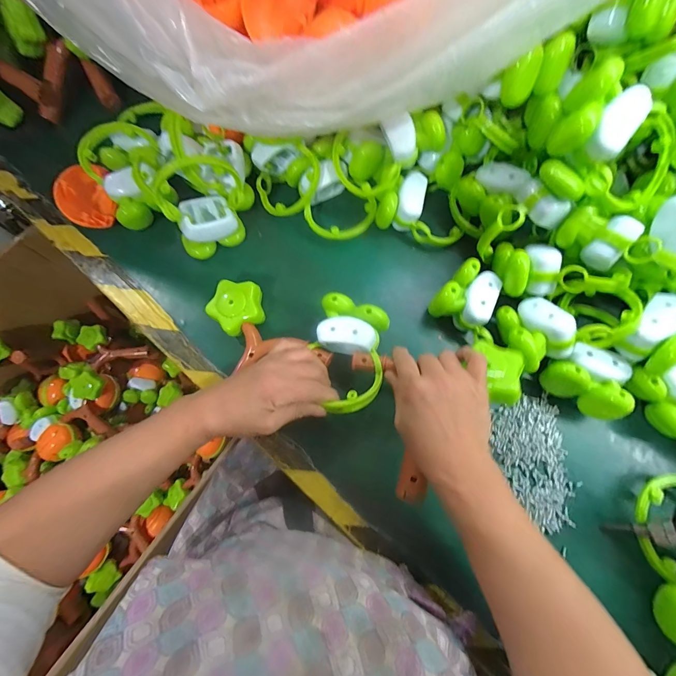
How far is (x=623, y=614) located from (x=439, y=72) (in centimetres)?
53.7

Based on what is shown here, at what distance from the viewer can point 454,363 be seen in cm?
31.6

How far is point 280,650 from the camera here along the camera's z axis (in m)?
0.187

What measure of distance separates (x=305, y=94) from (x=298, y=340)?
0.776 ft

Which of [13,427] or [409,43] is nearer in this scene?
[409,43]

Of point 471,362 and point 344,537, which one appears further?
point 344,537

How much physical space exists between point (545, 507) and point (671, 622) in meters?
0.128

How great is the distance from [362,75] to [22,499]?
0.454 metres

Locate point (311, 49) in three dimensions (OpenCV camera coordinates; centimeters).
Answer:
(-2.0, -21.9, 24.8)

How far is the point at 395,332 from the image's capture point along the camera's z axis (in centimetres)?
43.3

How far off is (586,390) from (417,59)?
36.5 centimetres

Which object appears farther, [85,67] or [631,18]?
[85,67]

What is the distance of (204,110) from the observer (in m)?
0.279

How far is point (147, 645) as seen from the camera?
6.99 inches

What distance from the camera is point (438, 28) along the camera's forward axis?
0.854 ft

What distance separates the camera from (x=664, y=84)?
0.319m

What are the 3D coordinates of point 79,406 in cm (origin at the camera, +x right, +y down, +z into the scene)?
(-64.7, 17.1, 81.8)

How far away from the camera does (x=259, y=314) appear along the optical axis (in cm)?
40.3

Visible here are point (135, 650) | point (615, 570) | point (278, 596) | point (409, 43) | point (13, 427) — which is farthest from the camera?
point (13, 427)

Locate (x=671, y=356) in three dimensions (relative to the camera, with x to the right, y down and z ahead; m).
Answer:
(0.321, 0.018, 0.314)

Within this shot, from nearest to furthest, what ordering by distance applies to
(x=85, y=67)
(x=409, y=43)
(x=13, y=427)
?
1. (x=409, y=43)
2. (x=85, y=67)
3. (x=13, y=427)

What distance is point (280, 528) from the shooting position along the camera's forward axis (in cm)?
35.9

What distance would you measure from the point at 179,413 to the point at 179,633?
0.169 metres
